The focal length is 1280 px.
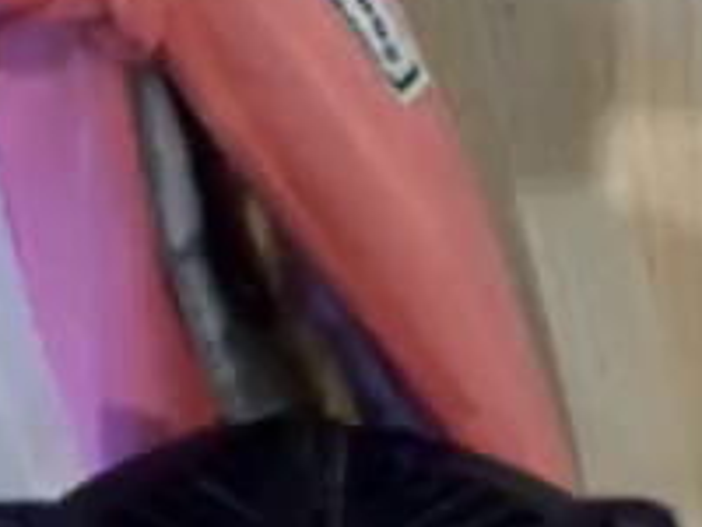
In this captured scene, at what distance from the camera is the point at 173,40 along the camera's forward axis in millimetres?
193

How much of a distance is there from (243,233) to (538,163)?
9.1 centimetres

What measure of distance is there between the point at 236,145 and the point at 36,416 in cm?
11.9

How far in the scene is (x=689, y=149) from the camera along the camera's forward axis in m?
0.268

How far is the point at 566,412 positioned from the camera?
0.282 metres

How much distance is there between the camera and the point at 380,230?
196 mm

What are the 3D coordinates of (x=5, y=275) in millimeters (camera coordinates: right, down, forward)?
(-75, 3, 277)

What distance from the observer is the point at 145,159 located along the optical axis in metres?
0.193

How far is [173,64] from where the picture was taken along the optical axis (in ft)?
0.633

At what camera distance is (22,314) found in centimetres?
27.9

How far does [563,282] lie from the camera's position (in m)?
0.275

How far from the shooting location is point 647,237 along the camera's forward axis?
273 millimetres

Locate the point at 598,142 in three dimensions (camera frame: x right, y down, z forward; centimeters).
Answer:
(5.1, -2.5, 26.8)

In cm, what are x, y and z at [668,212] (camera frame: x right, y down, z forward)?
(6.6, -1.0, 27.1)

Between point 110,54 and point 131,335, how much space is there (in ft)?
0.138
